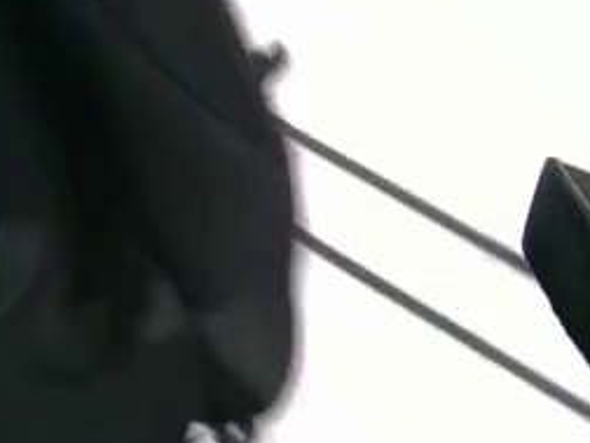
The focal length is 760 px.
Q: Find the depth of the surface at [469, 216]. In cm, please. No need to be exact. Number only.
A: 117
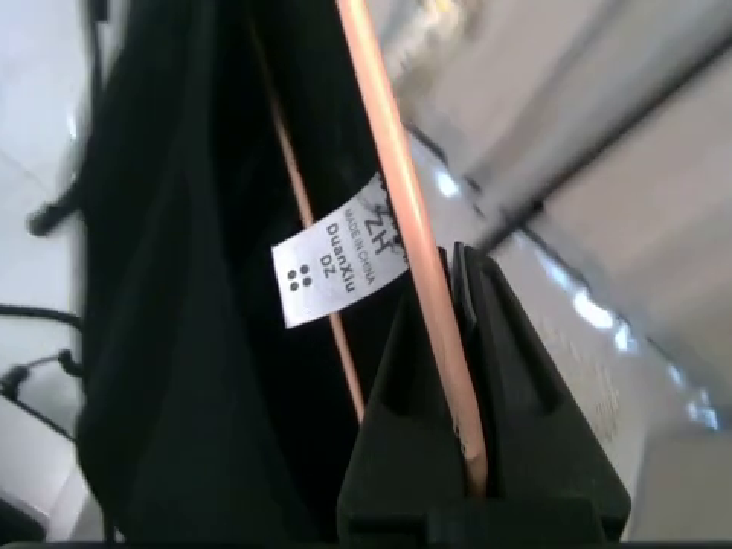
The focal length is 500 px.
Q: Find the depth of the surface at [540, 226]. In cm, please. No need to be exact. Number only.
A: 155
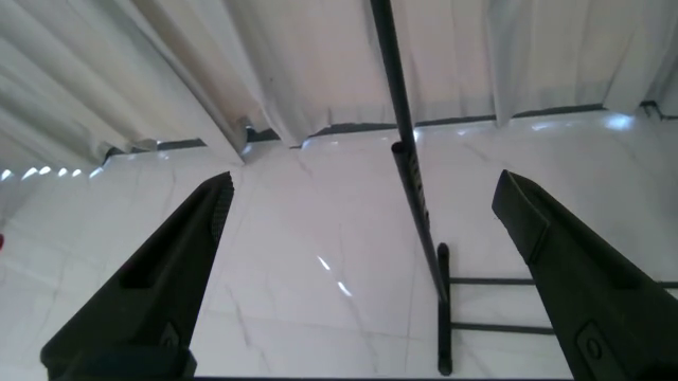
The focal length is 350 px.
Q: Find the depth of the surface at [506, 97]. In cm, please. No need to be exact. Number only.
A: 133
